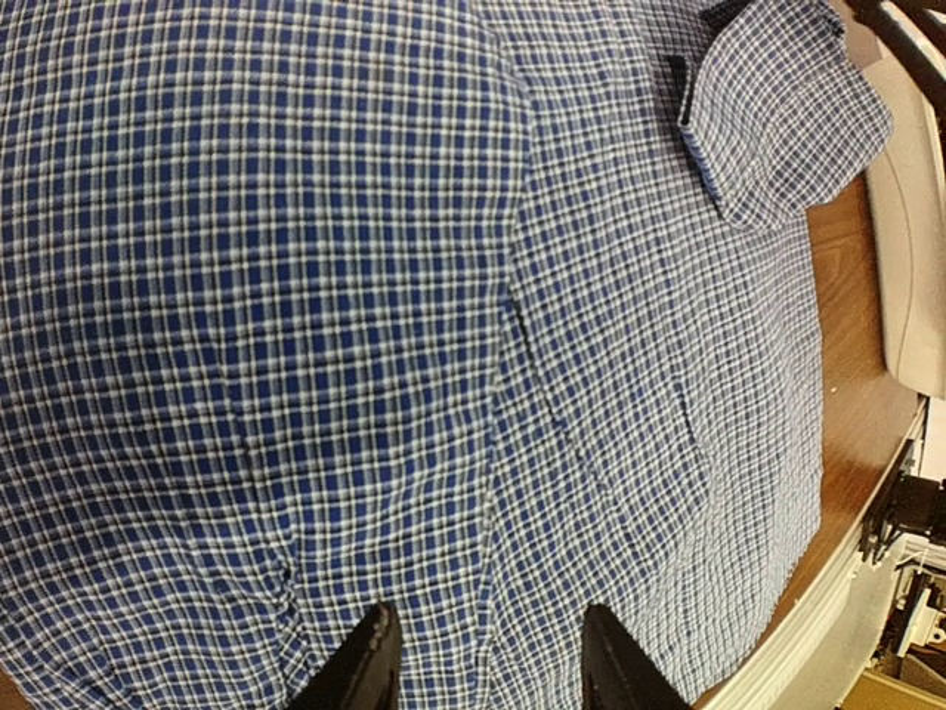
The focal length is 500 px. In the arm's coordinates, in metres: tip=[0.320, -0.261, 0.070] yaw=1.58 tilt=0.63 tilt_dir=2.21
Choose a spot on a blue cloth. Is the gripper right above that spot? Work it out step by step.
Blue cloth: at (386, 309)
Going straight down, the gripper lands at: (400, 541)
Error right in the image ≈ -0.004 m
Error up in the image ≈ 0.066 m
Image right, in the arm's axes = (cos(yaw), sin(yaw)) = (cos(1.58), sin(1.58)) = (-0.009, 1.000)
Image up, in the arm's axes = (-sin(yaw), cos(yaw)) = (-1.000, -0.009)
Move = error right * image right + error up * image up = -0.004 * (-0.009, 1.000) + 0.066 * (-1.000, -0.009) = (-0.066, -0.005) m
Target = tip + move = (0.320, -0.261) + (-0.066, -0.005) = (0.254, -0.266) m
Distance to move = sqrt((-0.066)^2 + (-0.005)^2) = 0.066 m
Lined up (within 0.02 m)? 0.066 >= 0.02, so no
